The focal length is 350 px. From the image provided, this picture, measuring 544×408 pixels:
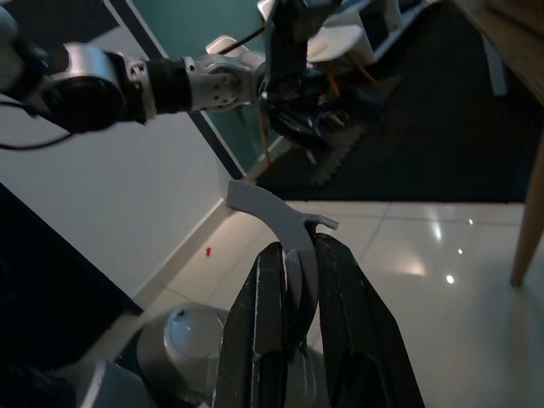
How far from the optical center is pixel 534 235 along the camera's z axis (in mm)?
762

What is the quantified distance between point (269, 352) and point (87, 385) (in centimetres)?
27.6

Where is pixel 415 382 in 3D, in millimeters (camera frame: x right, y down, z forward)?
(26, 34, 63)

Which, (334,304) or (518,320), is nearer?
(334,304)

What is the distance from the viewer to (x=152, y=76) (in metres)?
0.340

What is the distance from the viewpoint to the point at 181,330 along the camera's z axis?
0.337 meters

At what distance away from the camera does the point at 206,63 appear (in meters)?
0.353

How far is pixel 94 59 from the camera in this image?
1.002 feet

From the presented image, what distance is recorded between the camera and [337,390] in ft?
0.225

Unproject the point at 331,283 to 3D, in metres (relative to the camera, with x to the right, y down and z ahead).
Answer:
(0.014, 0.020, 0.081)

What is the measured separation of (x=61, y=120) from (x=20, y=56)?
0.056m

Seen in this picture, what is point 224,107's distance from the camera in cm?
38.7

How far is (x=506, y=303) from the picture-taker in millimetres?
873

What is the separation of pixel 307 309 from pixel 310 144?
9.23 inches

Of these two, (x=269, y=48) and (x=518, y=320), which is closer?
(x=269, y=48)

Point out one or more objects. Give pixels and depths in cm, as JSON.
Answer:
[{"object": "thin grey curved scrap", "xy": [277, 213], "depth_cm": 10.3}]

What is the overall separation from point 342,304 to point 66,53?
0.325m

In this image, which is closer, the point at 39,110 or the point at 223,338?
the point at 223,338
